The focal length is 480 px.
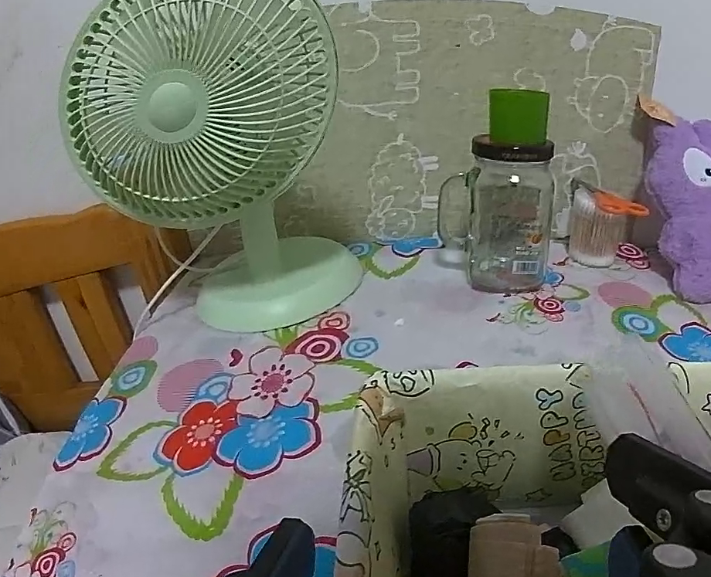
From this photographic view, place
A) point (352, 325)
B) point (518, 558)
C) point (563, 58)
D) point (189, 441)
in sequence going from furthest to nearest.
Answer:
point (563, 58)
point (352, 325)
point (189, 441)
point (518, 558)

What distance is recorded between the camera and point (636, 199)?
1.659 feet

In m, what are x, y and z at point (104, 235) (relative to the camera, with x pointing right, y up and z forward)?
(-0.333, 0.086, 0.568)

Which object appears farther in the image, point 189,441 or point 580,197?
point 580,197

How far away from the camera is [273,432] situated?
12.22 inches

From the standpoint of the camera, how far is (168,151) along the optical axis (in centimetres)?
31.4

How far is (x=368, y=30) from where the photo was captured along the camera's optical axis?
1.543ft

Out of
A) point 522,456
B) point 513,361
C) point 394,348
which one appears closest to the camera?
point 522,456

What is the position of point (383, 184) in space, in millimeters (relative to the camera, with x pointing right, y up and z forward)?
(29, 123, 551)

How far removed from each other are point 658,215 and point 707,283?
111mm

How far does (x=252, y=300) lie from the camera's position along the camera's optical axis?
0.438 meters

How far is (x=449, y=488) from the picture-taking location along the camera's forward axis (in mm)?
207

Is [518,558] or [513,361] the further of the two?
[513,361]

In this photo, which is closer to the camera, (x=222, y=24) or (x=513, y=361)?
(x=222, y=24)

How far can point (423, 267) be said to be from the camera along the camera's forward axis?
49.9 centimetres

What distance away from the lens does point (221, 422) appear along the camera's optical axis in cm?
32.7

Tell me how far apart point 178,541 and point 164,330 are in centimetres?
25.7

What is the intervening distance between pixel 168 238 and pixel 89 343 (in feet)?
0.829

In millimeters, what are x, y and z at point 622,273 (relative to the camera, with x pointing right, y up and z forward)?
(282, 28, 456)

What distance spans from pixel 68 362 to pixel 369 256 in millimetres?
571

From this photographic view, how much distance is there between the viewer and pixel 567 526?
0.164 meters

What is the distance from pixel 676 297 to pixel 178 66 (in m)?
0.483

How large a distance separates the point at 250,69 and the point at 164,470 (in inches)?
10.59
